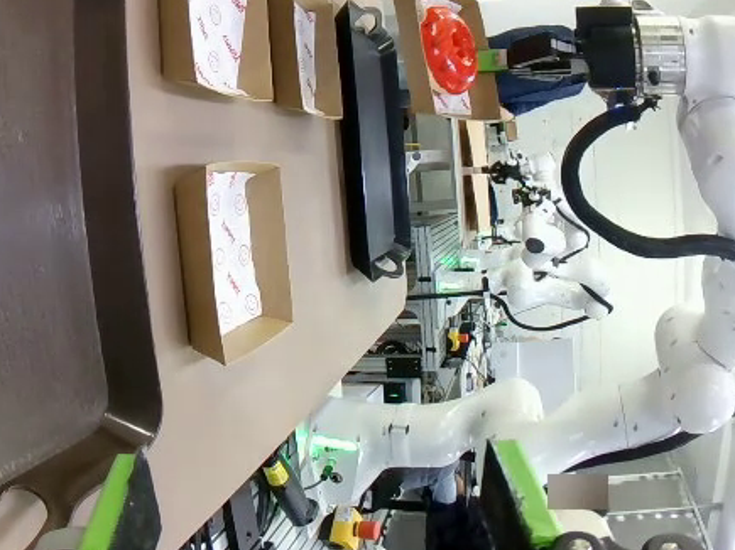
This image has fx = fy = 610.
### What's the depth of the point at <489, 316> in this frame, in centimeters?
286.1 cm

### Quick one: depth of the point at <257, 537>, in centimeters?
80.0 cm

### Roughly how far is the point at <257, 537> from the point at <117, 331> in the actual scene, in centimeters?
57.7 cm

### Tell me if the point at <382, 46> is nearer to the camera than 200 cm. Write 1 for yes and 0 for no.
1

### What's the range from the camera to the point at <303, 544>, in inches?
38.5 in

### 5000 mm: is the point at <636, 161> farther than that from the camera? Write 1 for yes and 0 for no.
0

